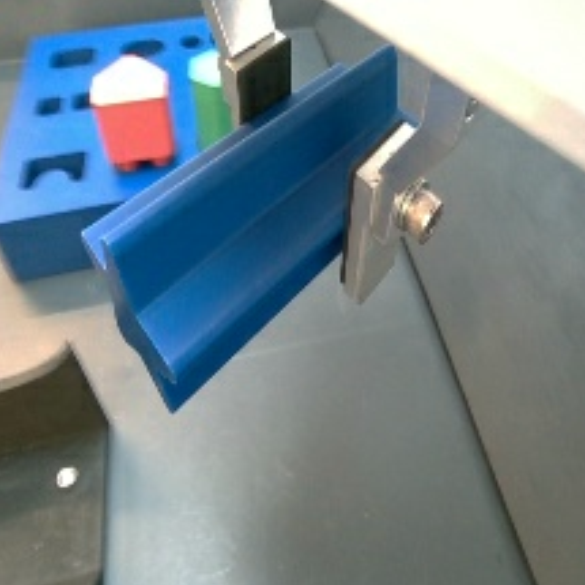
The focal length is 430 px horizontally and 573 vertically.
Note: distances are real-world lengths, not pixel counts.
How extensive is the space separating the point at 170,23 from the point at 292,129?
0.430m

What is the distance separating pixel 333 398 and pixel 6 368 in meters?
0.245

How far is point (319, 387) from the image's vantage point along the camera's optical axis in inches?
12.29

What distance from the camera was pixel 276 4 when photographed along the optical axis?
1.855 feet

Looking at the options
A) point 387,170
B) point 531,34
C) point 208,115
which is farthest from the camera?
point 208,115

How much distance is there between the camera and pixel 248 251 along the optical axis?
114 millimetres

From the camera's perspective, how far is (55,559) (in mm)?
245

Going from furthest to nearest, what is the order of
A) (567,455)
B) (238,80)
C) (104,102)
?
(104,102), (567,455), (238,80)

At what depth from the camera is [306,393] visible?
310 millimetres

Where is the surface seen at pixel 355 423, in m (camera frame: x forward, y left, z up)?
(0.299, -0.044, -0.069)

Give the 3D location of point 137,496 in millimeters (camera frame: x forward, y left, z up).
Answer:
(271, 100, -99)

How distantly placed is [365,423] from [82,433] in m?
0.193

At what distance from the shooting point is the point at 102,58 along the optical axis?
44.2 cm

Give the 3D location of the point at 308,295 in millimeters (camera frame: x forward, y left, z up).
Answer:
(355, -14, -2)

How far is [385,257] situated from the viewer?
0.417 ft

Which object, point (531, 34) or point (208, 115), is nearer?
point (531, 34)

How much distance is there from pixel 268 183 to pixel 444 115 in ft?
0.158

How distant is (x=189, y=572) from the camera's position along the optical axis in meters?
0.249

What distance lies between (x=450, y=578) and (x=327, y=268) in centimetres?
19.8

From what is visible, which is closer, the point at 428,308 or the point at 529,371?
the point at 529,371

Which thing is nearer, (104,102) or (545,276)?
(545,276)

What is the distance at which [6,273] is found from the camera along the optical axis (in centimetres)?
36.1

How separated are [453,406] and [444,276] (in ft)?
0.259
